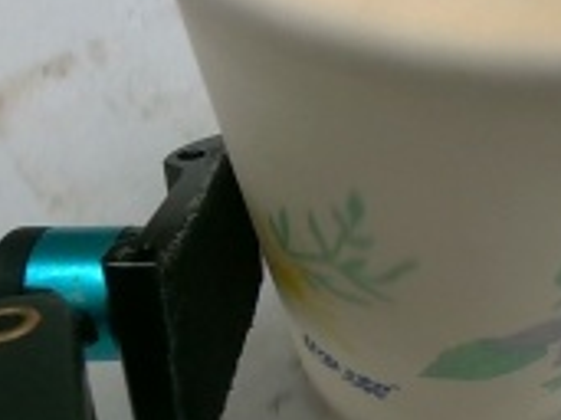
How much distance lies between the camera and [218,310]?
3.36 inches

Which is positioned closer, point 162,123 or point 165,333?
point 165,333

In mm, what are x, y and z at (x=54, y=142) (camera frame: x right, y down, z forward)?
(-47, -14, 161)

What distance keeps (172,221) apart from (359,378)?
0.031m

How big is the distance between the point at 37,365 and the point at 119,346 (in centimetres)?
1.1

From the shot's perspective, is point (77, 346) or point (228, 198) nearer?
point (77, 346)

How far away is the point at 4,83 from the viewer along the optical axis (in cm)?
17.4

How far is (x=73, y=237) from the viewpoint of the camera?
0.254 feet

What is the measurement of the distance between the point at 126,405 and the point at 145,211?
45mm

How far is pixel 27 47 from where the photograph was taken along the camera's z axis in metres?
0.181

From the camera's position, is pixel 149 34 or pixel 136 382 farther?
pixel 149 34

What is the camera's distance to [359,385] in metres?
0.090

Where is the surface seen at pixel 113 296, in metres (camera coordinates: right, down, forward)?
(-0.016, 0.008, 0.073)

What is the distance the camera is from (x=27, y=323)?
7.0 cm

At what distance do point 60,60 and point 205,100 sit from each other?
0.038 meters

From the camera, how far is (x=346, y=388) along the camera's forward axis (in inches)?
3.71

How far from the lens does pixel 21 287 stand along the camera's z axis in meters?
0.075
